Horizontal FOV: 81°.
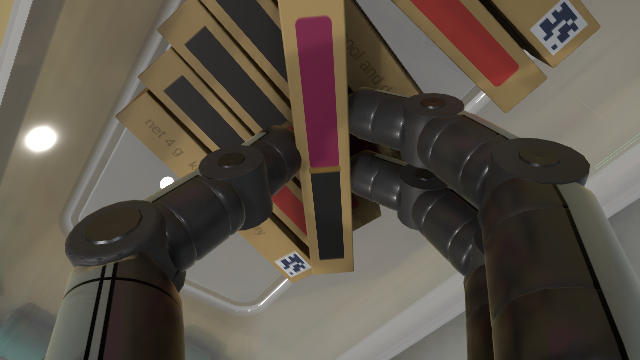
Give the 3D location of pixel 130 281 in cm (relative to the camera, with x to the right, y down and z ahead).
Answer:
(-3.5, 1.9, 6.9)

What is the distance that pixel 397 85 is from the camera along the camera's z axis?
0.421ft

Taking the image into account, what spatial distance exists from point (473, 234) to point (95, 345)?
0.081 meters

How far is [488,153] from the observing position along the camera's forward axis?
0.262 feet

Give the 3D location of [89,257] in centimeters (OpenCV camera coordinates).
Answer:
(-4.6, 1.6, 7.5)

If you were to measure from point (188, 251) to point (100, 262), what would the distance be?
0.062ft

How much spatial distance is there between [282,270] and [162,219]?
102 mm

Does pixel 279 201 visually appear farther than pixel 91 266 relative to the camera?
Yes

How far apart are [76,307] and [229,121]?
8.4 cm

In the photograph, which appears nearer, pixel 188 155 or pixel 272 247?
pixel 188 155

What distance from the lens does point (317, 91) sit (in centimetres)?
10.8

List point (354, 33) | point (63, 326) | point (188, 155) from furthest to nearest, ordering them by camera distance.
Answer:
point (188, 155)
point (354, 33)
point (63, 326)

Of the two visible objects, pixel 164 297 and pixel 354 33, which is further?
pixel 354 33

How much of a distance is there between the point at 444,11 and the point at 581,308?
0.098m

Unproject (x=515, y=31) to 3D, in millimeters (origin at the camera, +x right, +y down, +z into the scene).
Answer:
(65, -49, 124)

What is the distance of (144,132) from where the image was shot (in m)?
0.138

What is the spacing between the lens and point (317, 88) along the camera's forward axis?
0.353 feet

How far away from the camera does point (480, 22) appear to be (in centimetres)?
11.7

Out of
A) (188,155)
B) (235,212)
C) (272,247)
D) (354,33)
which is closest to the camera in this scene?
(235,212)

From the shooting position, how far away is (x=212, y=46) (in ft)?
0.397

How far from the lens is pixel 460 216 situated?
97 millimetres

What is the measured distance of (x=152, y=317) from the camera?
0.213ft

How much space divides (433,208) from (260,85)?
7.0 centimetres
